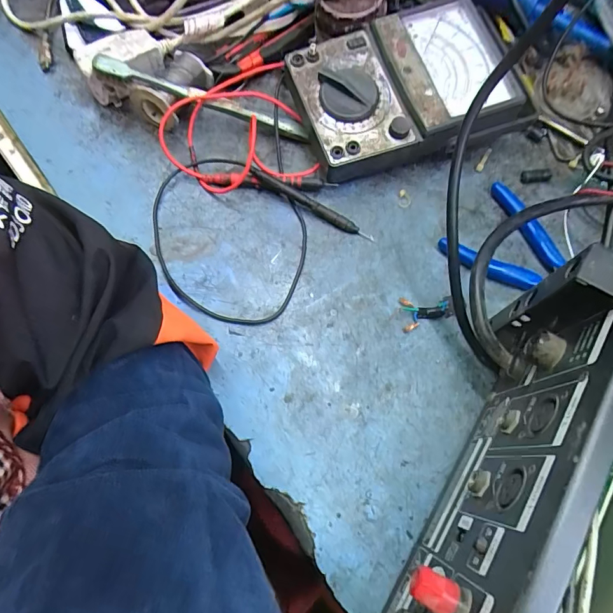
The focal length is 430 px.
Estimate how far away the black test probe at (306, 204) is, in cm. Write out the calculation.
Edge pixels: (251, 171), (373, 240)
Physical size ~ 11.5 cm
Apparent size = sqrt((373 - 251)**2 + (240 - 171)**2) = 140 px
Depth = focal length * physical size / apparent size = 430 * 11.5 / 140 = 35.3 cm
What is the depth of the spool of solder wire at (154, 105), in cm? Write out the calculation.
Edge pixels: (129, 99), (178, 118)
Physical size ~ 4.4 cm
Apparent size = sqrt((178 - 129)**2 + (118 - 99)**2) = 53 px
Depth = focal length * physical size / apparent size = 430 * 4.4 / 53 = 35.7 cm
